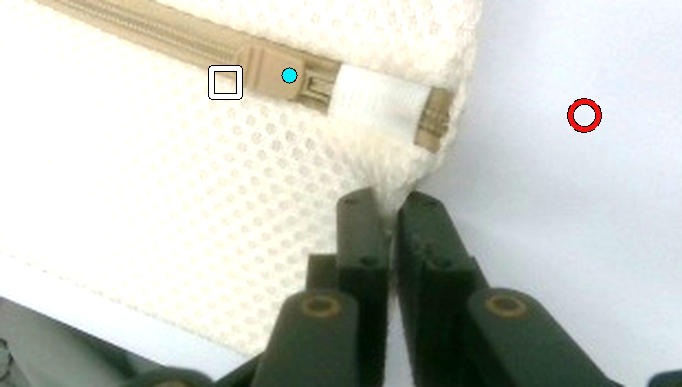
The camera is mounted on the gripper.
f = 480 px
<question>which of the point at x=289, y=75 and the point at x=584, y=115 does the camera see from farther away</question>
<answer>The point at x=584, y=115</answer>
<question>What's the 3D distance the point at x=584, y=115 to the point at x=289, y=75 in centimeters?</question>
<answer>Approx. 8.1 centimetres</answer>
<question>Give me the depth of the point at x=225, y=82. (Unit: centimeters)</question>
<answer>Approx. 11.9 centimetres</answer>
